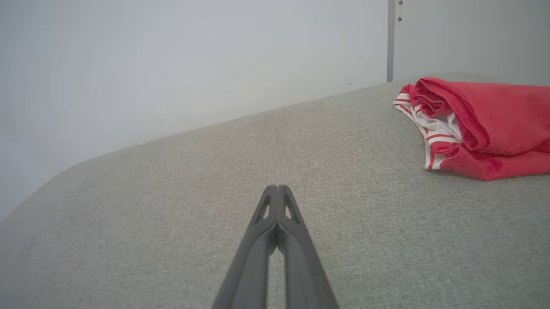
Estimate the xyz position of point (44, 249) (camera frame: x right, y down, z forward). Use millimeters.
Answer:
(-321, 135, 281)

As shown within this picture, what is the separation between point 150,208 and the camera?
0.277 metres

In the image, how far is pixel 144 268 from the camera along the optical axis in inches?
8.39

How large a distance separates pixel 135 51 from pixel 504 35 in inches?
40.93

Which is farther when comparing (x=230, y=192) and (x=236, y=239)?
(x=230, y=192)

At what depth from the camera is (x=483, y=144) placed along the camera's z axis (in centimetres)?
18.4

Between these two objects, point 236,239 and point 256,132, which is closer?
point 236,239

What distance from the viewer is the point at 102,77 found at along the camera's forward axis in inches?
24.58

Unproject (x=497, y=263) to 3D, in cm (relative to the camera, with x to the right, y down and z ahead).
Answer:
(15.2, 7.5, 13.6)

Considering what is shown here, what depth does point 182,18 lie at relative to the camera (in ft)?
1.734

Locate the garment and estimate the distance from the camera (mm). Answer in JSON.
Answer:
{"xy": [485, 124], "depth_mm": 187}

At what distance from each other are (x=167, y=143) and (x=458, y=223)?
0.476 meters

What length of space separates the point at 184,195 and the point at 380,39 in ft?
1.911

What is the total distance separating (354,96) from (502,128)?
23.0 cm

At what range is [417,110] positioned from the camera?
27.2 cm

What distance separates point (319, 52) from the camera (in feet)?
1.838

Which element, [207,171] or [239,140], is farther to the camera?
[239,140]

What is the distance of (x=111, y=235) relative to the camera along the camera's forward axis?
0.857 ft
